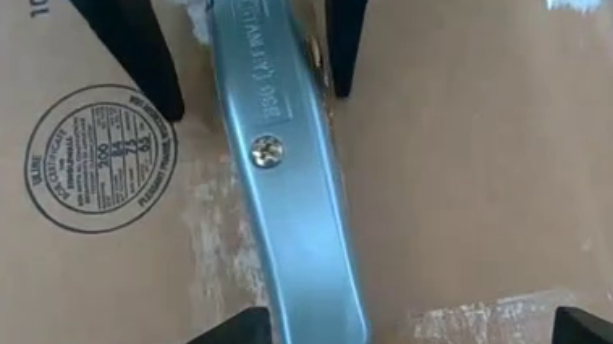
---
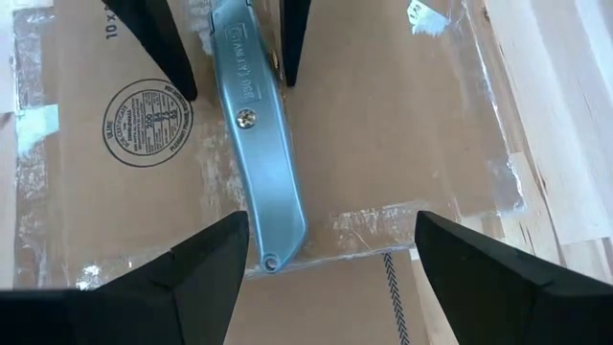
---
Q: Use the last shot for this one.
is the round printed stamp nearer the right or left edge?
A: Left
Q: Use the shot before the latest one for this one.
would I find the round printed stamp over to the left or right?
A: Left
